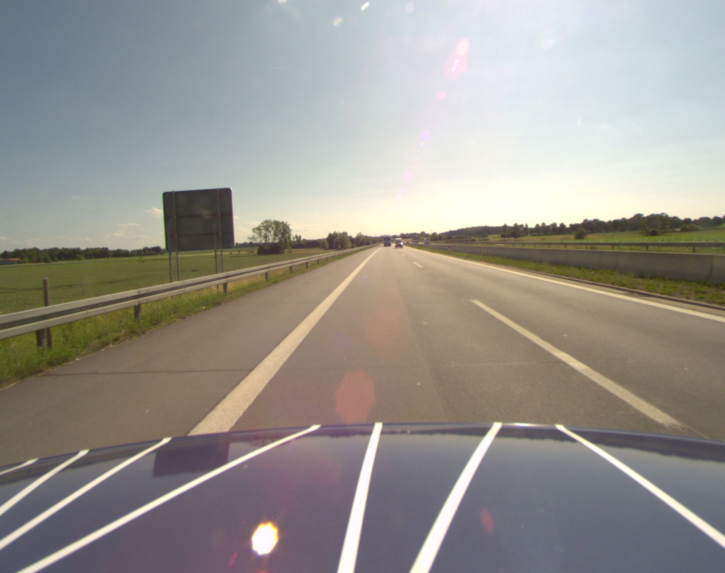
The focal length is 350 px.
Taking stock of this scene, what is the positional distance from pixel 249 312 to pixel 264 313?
52 cm

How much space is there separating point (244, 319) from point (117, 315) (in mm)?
2361

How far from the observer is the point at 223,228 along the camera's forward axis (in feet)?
46.1

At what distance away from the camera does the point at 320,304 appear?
972 cm

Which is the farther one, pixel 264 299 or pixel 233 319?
pixel 264 299

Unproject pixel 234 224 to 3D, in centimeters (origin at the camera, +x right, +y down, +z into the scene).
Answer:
(-505, -249, 1402)

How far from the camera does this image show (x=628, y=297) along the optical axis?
367 inches

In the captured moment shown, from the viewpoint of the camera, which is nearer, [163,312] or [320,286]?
[163,312]

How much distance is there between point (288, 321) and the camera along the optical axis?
26.0ft

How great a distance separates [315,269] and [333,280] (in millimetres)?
6663

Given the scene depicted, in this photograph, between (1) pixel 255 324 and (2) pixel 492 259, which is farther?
(2) pixel 492 259

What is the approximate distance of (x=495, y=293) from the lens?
34.7ft

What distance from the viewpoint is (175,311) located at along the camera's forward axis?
9.15 metres

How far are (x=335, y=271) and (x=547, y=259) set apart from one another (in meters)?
11.4

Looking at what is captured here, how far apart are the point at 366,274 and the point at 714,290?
513 inches

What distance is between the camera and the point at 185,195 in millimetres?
14010

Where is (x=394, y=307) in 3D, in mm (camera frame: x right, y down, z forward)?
(822, 511, 8983)

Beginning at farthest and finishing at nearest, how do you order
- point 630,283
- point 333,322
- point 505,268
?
point 505,268, point 630,283, point 333,322

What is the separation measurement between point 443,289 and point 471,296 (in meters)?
1.85

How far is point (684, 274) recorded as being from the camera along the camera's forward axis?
30.5ft

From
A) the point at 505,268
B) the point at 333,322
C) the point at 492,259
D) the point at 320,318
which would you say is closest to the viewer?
the point at 333,322

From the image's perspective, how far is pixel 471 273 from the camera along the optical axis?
655 inches

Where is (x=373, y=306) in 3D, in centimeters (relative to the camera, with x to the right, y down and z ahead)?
(28, 50, 913)
